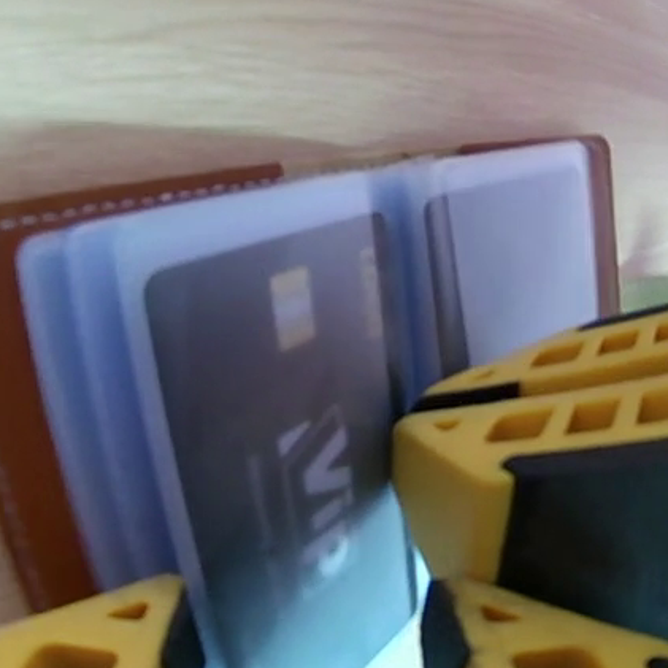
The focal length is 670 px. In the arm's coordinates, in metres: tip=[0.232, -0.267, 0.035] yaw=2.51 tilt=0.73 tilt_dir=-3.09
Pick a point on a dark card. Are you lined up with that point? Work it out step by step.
Dark card: pixel (281, 416)
Where the gripper would land if it went straight down: (284, 582)
Error right in the image ≈ 0.001 m
Error up in the image ≈ 0.028 m
Image right, in the arm's axes = (cos(yaw), sin(yaw)) = (cos(2.51), sin(2.51)) = (-0.807, 0.590)
Image up, in the arm's axes = (-sin(yaw), cos(yaw)) = (-0.590, -0.807)
Move = error right * image right + error up * image up = 0.001 * (-0.807, 0.590) + 0.028 * (-0.590, -0.807) = (-0.017, -0.022) m
New position = tip + move = (0.232, -0.267) + (-0.017, -0.022) = (0.215, -0.289) m
Distance to move = sqrt((-0.017)^2 + (-0.022)^2) = 0.028 m
Lined up (within 0.02 m)? 0.028 >= 0.02, so no
